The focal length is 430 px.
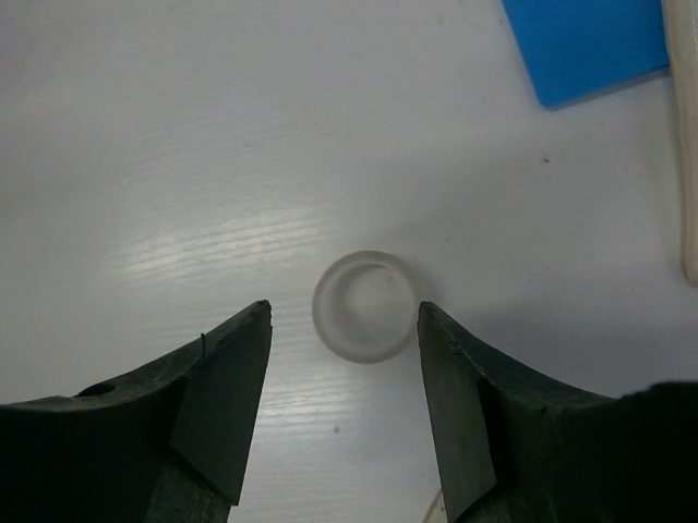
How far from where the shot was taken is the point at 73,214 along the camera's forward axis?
230 mm

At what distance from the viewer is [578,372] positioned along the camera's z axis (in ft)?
0.632

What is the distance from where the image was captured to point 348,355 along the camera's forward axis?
206 millimetres

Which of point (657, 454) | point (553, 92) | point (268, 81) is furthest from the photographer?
point (268, 81)

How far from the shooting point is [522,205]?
19.8 cm

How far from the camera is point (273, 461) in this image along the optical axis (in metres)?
0.210

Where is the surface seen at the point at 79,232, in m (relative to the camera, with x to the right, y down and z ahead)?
(-0.151, -0.014, 0.229)

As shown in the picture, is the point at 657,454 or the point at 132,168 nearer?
the point at 657,454

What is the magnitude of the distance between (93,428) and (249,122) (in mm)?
190

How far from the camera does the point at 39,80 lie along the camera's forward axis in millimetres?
235

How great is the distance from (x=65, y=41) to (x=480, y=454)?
28.7 cm

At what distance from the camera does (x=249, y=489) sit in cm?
21.2

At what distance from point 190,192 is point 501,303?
0.164m

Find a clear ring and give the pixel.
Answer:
(365,350)

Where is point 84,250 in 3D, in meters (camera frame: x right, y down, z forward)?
(-0.147, -0.005, 0.228)

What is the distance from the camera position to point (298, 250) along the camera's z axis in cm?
21.2

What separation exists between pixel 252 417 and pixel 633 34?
0.222m

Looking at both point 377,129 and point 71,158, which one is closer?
point 377,129
